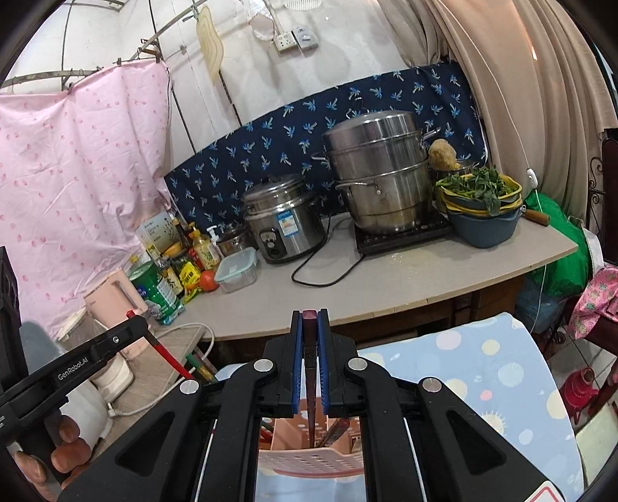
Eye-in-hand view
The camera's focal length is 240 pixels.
Between the point at column 252, row 428 and the point at column 488, row 302, which is further from where the shot was taken?
The point at column 488, row 302

Range to the point at column 458, row 223?
524 mm

Give the 3D distance separating the point at column 252, row 428 and the point at column 225, row 248.
996 mm

Which of these two is further from the camera: the point at column 225, row 248, the point at column 336, row 107?
The point at column 225, row 248

Is it the case that the point at column 140, row 155 lies farther from the camera than the point at column 441, row 213?
Yes

Estimate the real-world distance between the point at column 458, row 223 and the point at column 488, row 302.
280 mm

